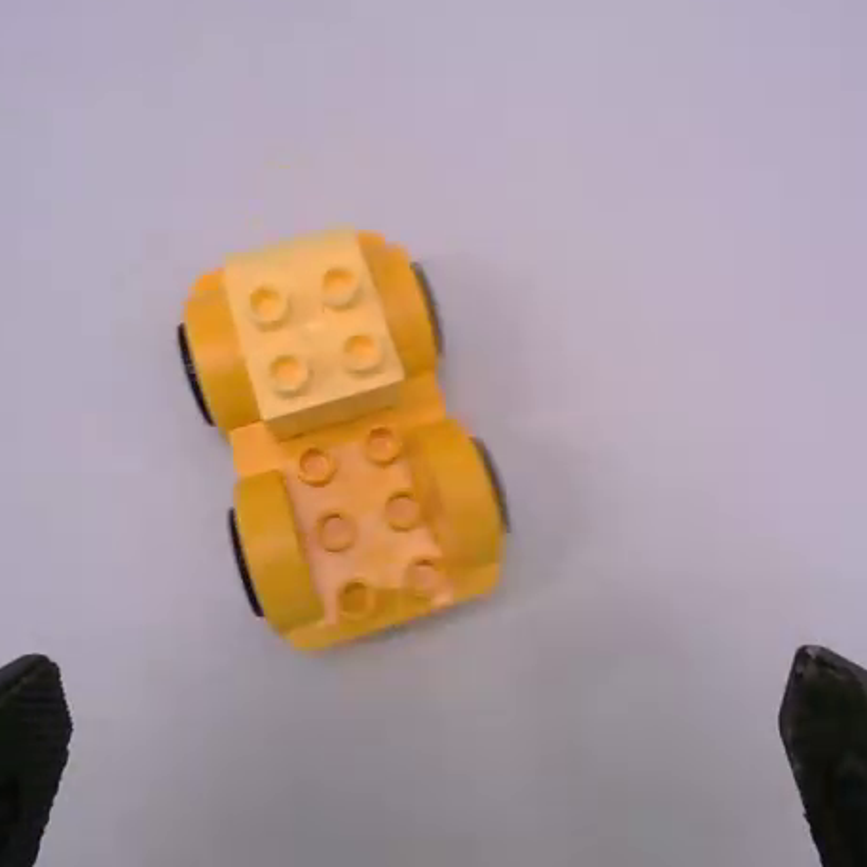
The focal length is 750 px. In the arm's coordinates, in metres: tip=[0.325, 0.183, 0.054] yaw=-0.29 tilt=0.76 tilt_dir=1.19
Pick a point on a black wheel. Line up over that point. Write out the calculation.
Black wheel: at (236, 545)
Where the gripper would land: (392, 673)
Offset right in the picture ≈ -0.035 m
Offset up in the picture ≈ 0.028 m
Picture right, in the arm's axes = (cos(yaw), sin(yaw)) = (cos(-0.29), sin(-0.29)) = (0.958, -0.286)
Picture up, in the arm's axes = (-sin(yaw), cos(yaw)) = (0.286, 0.958)
Move = offset right · picture right + offset up · picture up = -0.035 · (0.958, -0.286) + 0.028 · (0.286, 0.958) = (-0.026, 0.037) m
New position = tip + move = (0.325, 0.183) + (-0.026, 0.037) = (0.299, 0.220) m
Distance to move = √((-0.026)² + 0.037²) = 0.045 m
Lined up before moving (within 0.02 m)? 0.045 ≥ 0.02, so no
